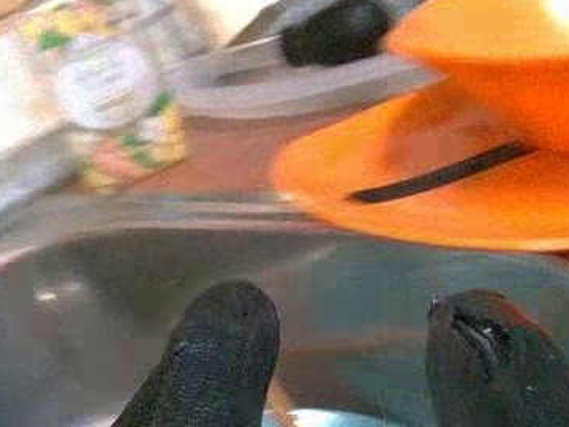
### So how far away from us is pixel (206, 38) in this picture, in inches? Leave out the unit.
21.7

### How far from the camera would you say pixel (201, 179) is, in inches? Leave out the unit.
15.7

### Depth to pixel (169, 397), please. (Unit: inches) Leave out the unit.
2.6

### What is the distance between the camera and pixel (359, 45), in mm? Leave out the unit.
414

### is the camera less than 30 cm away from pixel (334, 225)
Yes

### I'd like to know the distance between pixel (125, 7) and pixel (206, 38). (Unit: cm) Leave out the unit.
15.1

